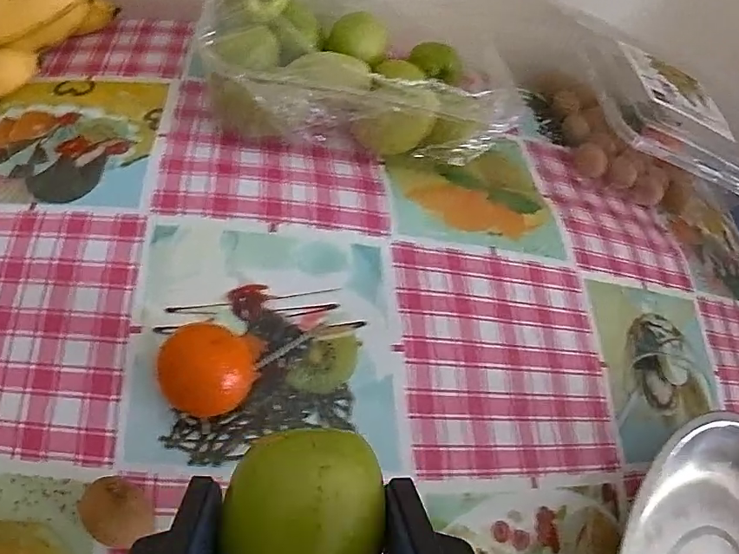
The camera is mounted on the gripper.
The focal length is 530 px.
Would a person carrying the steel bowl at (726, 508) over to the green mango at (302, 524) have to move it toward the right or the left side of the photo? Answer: left
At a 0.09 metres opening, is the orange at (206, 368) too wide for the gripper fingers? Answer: Nope
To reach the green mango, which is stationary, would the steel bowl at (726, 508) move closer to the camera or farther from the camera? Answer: closer
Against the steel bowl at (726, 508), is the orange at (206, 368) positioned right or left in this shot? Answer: left
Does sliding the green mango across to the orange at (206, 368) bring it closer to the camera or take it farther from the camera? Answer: farther
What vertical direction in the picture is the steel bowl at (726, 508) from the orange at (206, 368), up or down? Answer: down
